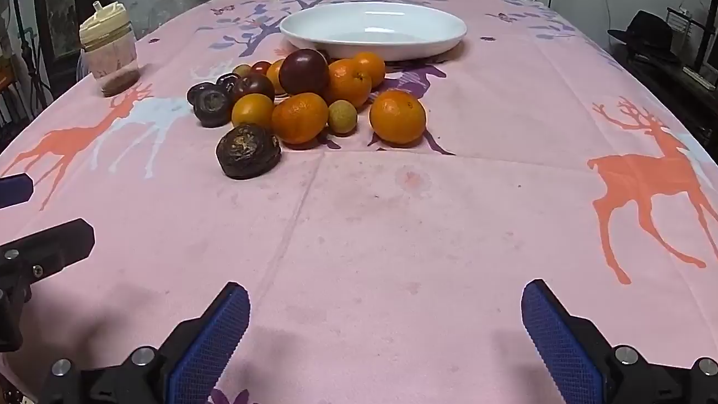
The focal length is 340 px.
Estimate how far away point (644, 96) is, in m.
0.348
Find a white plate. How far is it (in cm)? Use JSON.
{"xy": [395, 30], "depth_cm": 47.4}
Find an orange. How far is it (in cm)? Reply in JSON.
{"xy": [398, 120], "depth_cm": 24.1}
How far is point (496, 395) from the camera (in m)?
0.115
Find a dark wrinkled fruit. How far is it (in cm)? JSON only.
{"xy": [248, 150], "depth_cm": 21.2}
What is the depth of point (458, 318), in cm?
14.6
